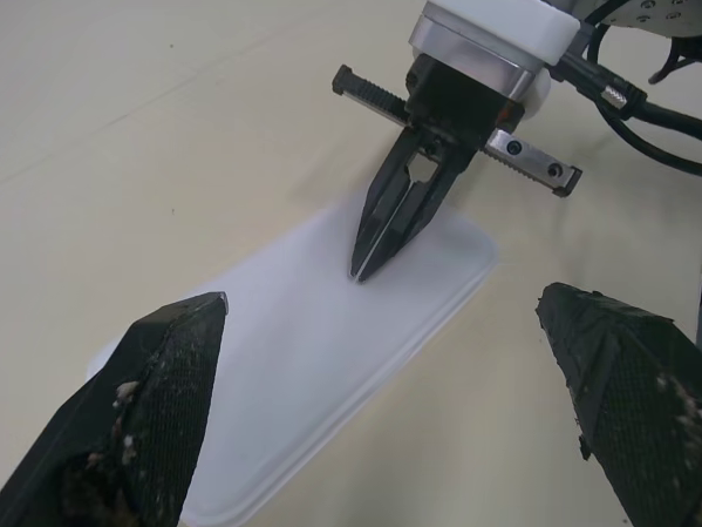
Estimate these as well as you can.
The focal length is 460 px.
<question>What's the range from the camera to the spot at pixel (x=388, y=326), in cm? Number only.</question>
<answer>23.8</answer>
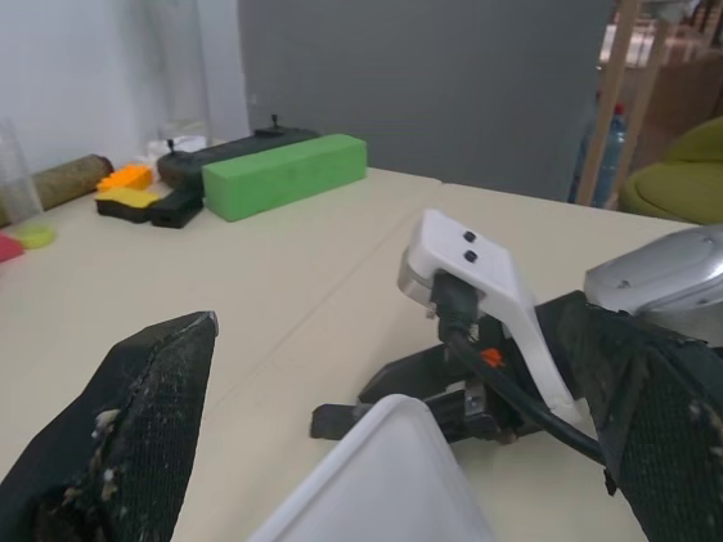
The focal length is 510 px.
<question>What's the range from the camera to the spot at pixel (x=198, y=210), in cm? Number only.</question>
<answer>58.1</answer>
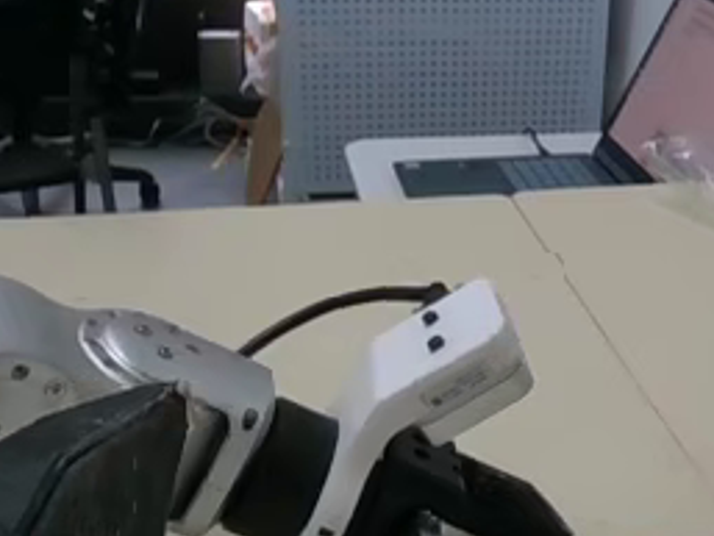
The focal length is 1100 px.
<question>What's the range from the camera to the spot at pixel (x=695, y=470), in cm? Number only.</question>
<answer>49.6</answer>
